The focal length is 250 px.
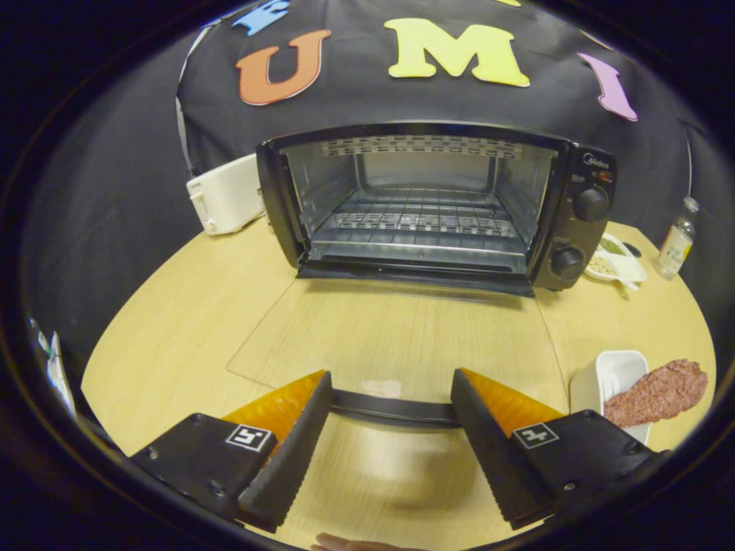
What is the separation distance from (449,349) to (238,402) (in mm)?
216

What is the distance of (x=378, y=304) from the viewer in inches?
10.82

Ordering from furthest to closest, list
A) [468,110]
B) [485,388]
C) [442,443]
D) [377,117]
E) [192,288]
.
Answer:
[377,117] → [468,110] → [192,288] → [442,443] → [485,388]

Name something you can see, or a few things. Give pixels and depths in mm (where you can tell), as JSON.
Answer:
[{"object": "round pale wooden table", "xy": [203, 306], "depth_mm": 307}, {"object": "glass door", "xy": [394, 337]}, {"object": "black toaster oven", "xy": [432, 203], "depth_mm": 382}]

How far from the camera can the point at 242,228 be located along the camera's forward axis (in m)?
0.510

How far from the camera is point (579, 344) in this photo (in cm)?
18.3

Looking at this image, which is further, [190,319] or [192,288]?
[192,288]

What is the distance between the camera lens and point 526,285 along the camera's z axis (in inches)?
9.17

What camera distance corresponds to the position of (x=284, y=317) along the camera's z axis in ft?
0.884

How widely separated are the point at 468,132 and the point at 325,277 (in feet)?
0.774

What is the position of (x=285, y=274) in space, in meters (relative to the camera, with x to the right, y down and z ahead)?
(-0.119, -0.002, 0.343)

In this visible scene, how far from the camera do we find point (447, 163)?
374 mm

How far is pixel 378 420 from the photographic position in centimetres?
16.4

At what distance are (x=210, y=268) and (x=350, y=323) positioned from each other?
0.316 m

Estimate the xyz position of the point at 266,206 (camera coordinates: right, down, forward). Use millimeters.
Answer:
(-120, -92, 261)

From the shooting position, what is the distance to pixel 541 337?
20.4cm

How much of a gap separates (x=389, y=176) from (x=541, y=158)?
0.974 feet

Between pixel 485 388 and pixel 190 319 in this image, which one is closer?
pixel 485 388
